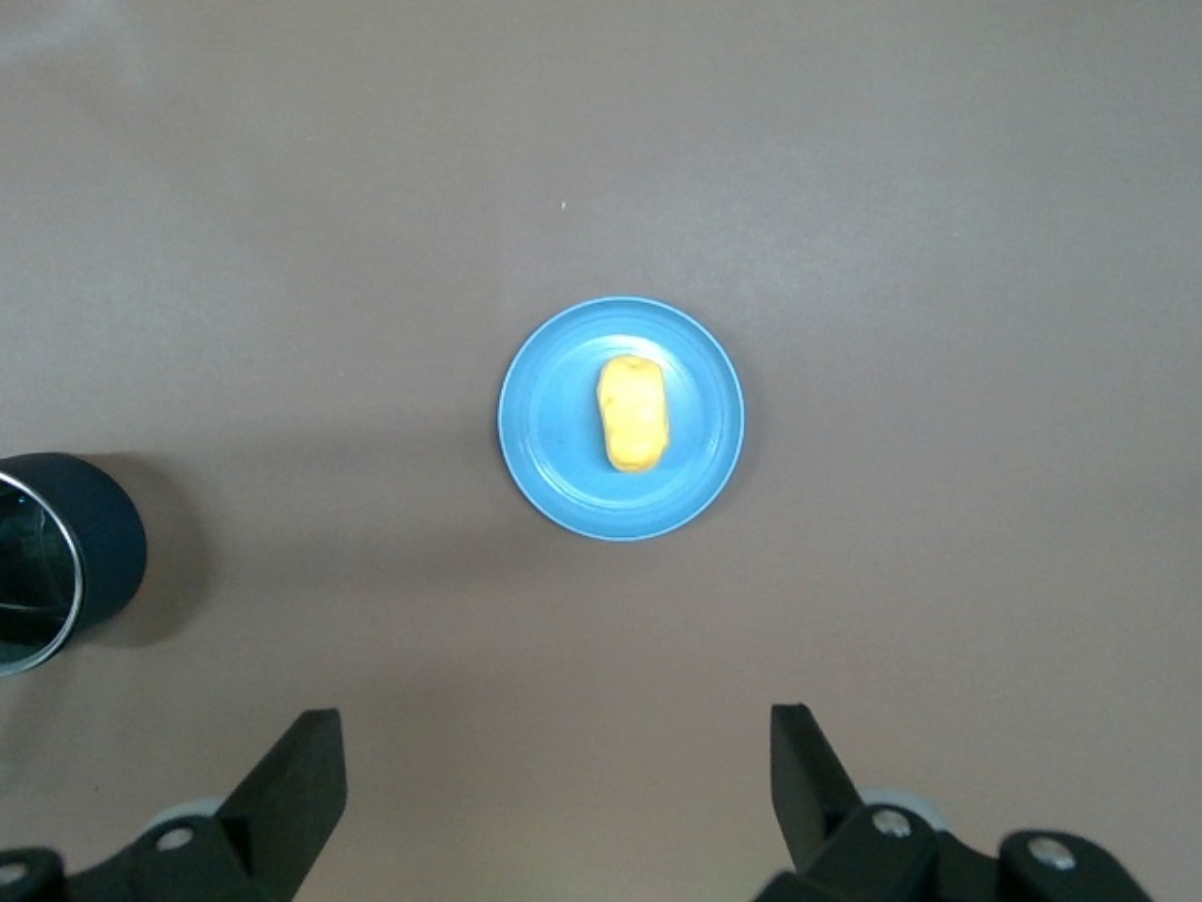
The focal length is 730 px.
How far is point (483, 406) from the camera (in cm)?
60.7
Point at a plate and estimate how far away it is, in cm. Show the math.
Pixel: (549, 418)
Edge pixels: (498, 419), (742, 419)
Apparent span = 742 - 498 = 244 px
Physical span: about 19.7 cm
Depth = focal length * physical span / apparent span = 730 * 19.7 / 244 = 58.9 cm
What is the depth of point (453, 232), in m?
0.585
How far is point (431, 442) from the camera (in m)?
0.613
